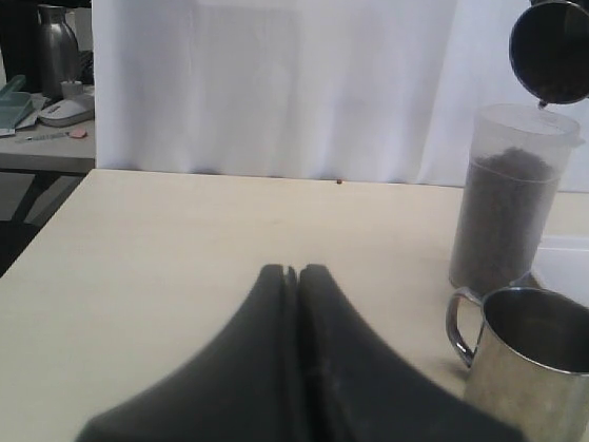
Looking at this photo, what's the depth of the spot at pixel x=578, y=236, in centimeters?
I'd say 59.2 cm.
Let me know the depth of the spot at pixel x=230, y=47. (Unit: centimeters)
The camera is 59.6 cm from the spot at pixel x=230, y=47.
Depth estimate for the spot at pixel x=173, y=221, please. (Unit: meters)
Approximately 0.571 m.
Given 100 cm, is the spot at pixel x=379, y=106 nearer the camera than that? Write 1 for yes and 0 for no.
1
